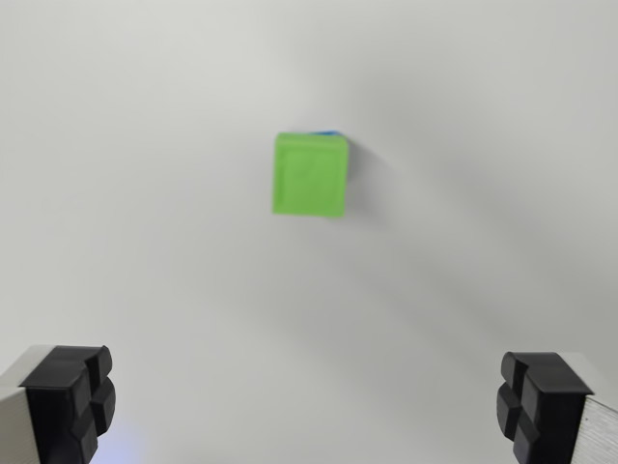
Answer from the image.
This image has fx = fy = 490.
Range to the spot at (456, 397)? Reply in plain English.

In camera coordinates, the spot at (456, 397) has a depth of 53.2 centimeters.

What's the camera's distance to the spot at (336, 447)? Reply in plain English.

The spot at (336, 447) lies at roughly 55.1 centimeters from the camera.

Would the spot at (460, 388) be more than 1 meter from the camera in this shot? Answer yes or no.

no

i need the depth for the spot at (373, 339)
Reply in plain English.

The distance from the camera to the spot at (373, 339) is 51.3 centimeters.

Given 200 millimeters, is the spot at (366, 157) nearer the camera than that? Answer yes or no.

no

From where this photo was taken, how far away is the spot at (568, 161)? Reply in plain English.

The spot at (568, 161) has a depth from the camera of 46.2 centimeters.

